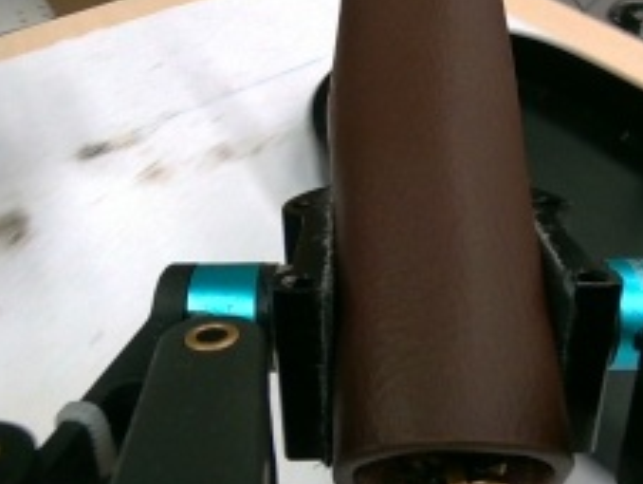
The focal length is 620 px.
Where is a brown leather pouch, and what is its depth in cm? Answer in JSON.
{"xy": [450, 402], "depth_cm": 8.0}
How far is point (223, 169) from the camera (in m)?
0.324
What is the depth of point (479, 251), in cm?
9.1
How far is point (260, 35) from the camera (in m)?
0.426
